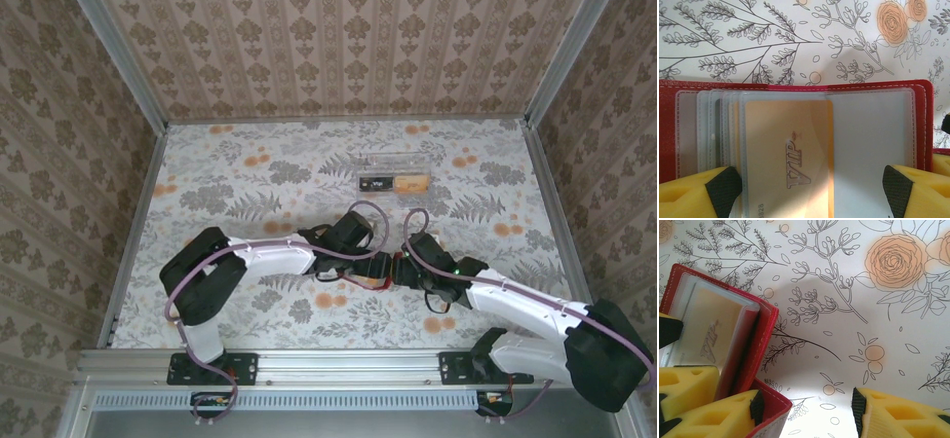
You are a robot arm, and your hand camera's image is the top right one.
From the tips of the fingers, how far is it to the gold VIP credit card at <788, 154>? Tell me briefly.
I'd put it at 15 mm.
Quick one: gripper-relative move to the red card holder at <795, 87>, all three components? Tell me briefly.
9 mm left, 32 mm up and 46 mm forward in the hand's frame.
